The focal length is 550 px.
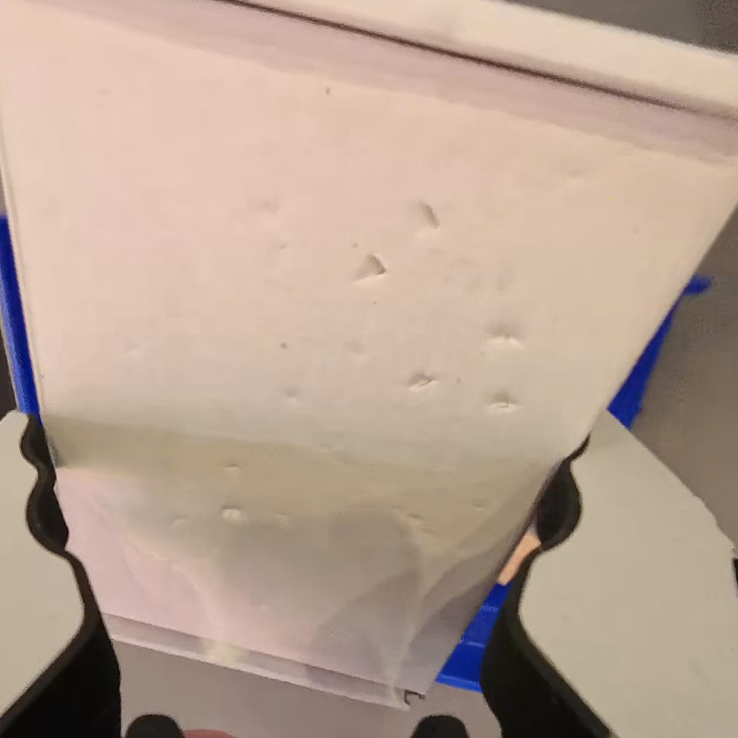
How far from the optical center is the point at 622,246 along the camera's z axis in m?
0.085

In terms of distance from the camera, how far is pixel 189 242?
0.281ft

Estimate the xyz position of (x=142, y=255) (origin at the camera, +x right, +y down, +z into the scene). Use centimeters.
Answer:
(-3.7, -1.8, 8.7)

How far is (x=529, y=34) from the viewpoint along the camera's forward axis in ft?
0.233

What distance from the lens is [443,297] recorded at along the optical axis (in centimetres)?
8.9

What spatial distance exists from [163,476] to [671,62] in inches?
4.09

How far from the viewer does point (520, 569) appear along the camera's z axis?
80mm

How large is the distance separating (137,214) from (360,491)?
65mm

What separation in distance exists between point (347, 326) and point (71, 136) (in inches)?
1.93

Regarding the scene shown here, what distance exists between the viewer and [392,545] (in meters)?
0.117

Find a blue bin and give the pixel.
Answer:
[632, 392]

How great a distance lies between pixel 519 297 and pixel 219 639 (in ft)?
0.385

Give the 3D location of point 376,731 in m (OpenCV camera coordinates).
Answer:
(0.005, 0.325, 0.456)

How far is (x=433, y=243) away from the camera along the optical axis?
3.36 inches

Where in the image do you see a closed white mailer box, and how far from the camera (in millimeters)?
[326,278], 88 millimeters

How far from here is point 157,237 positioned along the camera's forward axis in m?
0.086
